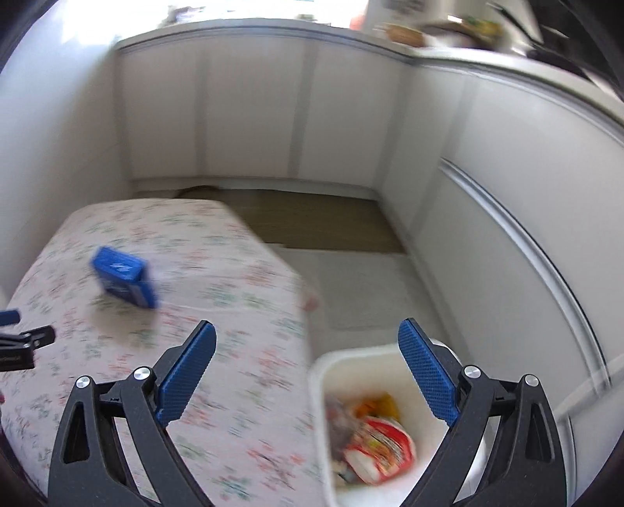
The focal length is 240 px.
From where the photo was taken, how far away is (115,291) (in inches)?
10.70

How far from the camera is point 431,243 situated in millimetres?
681

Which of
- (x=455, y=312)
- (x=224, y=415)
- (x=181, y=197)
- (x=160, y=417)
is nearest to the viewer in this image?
(x=160, y=417)

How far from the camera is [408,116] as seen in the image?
75.6 centimetres

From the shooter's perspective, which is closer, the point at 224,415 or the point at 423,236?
the point at 224,415

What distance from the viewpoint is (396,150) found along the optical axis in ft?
2.893

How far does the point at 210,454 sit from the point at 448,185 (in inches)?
30.61

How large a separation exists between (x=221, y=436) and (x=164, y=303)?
196 mm

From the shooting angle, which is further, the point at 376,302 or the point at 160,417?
the point at 376,302

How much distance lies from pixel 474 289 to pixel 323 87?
83.8 centimetres

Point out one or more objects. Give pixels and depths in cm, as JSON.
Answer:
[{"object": "red wrapper", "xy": [378, 448], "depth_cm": 28.6}, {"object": "white bin", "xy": [366, 358], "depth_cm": 28.5}]

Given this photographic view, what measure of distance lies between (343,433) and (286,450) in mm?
198

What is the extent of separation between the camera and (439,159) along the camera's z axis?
2.014ft

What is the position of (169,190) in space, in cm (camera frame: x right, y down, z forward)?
(-65.2, -32.1, 97.3)

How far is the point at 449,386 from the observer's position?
2.42 inches

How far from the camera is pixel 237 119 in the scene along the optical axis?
0.792 metres

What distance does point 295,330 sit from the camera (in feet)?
1.002

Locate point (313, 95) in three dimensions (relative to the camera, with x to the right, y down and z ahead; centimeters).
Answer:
(2.6, -61.5, 75.8)
